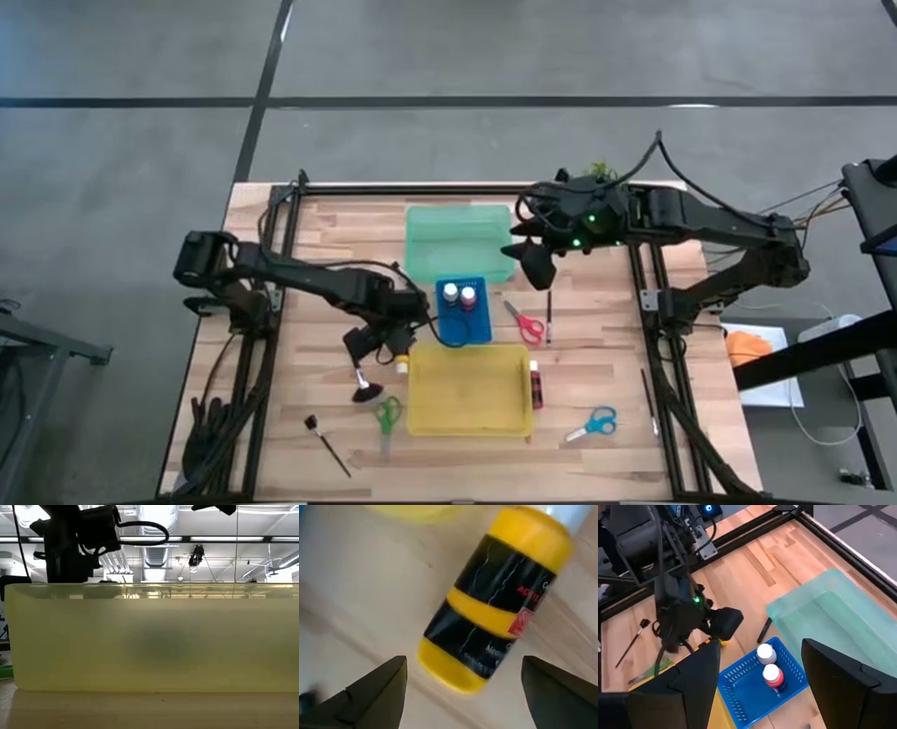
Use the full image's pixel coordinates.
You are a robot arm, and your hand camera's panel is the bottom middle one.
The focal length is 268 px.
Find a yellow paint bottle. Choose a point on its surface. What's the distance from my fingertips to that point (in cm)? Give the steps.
Where the fingertips would meet: pixel (466, 666), depth ≈ 11.0 cm
Yellow paint bottle: pixel (505, 592), depth ≈ 10.3 cm
Forward = object depth - fingertip depth = 10.3 - 11.0 = -0.7 cm
Right of the fingertips ≈ 1.5 cm
Down from the fingertips ≈ -3.0 cm
Distance = √(forward² + right² + down²) = √((-0.7)² + 1.5² + (-3.0)²) = 3.4 cm
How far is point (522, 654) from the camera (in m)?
0.139
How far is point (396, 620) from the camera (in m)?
0.144
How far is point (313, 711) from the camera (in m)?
0.062
